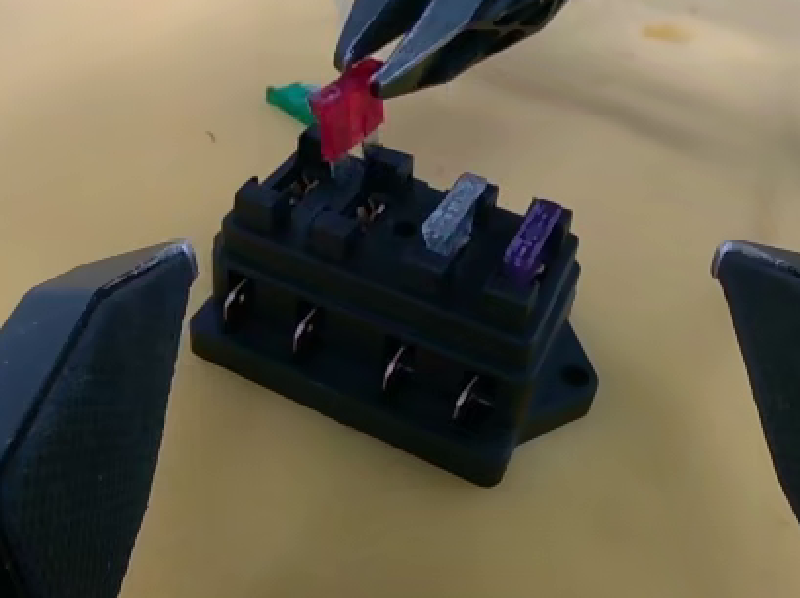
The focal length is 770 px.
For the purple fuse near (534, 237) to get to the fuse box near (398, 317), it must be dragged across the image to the left.
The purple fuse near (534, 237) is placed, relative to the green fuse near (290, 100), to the right in this shot.
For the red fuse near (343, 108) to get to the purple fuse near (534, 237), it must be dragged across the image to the right.
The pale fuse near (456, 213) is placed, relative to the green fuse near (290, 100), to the right in this shot.
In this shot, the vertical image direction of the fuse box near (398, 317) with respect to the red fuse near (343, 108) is down.
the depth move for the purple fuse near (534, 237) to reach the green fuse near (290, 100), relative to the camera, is farther
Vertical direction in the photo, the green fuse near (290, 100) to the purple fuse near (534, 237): down.
